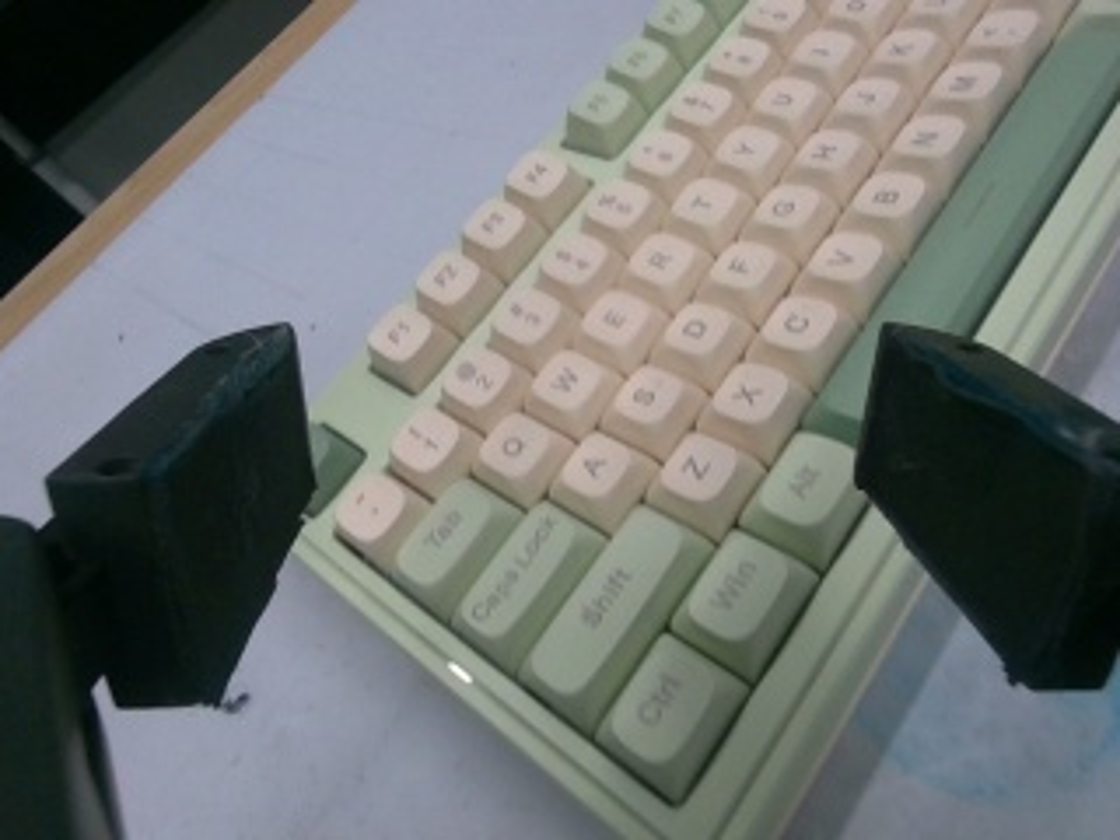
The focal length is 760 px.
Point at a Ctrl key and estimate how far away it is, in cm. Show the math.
Pixel: (677, 708)
Edges: (635, 771), (707, 664)
Apparent span = sqrt((707 - 635)^2 + (771 - 664)^2) = 129 px
Physical span: about 2.1 cm
Depth = focal length * physical span / apparent span = 760 * 2.1 / 129 = 12.4 cm
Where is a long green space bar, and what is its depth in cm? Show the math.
Pixel: (950, 281)
Edges: (945, 211), (1017, 260)
Apparent span = sqrt((1017 - 945)^2 + (260 - 211)^2) = 87 px
Physical span: about 1.7 cm
Depth = focal length * physical span / apparent span = 760 * 1.7 / 87 = 14.9 cm
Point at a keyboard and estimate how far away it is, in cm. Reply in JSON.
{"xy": [831, 166], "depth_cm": 17.4}
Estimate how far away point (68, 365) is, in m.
0.319
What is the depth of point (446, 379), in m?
0.177
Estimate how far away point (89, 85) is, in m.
1.395
